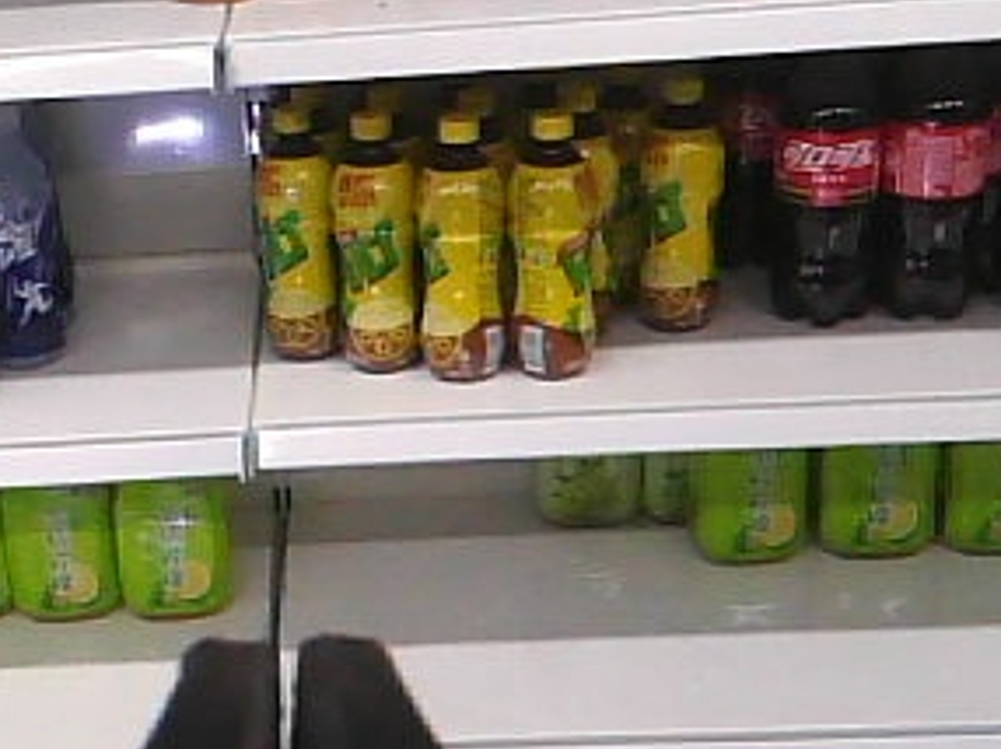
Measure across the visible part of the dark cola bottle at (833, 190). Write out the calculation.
True span ~ 7.5 cm
Edge pixels: (773, 188), (875, 192)
Span in the image = sqrt((875 - 773)**2 + (192 - 188)**2) = 102 px
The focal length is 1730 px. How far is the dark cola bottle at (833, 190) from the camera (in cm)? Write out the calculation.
Distance from the camera = focal length * true span / span in the image = 1730 * 7.5 / 102 = 127.2 cm
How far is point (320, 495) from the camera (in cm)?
167.4
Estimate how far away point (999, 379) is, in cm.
126.9
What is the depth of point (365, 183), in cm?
129.3
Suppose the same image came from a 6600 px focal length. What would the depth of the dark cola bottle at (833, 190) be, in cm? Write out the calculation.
Distance from the camera = focal length * true span / span in the image = 6600 * 7.5 / 102 = 485.3 cm
